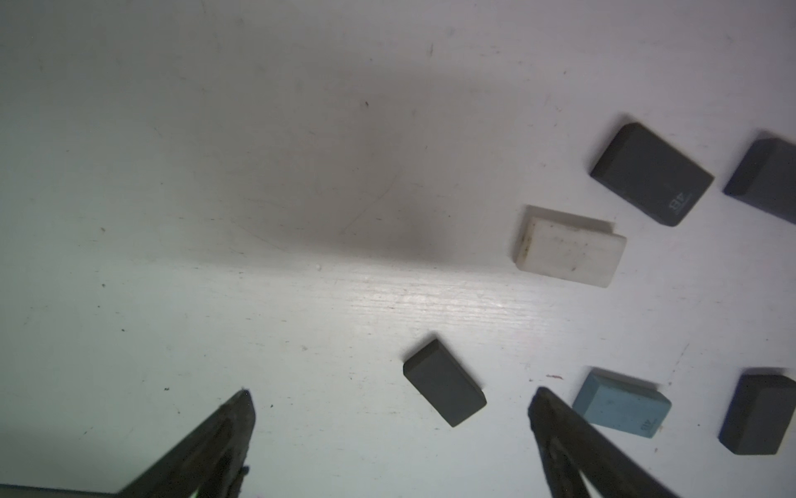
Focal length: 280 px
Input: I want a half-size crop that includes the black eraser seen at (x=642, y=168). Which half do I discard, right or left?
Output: left
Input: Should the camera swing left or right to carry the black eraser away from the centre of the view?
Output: left
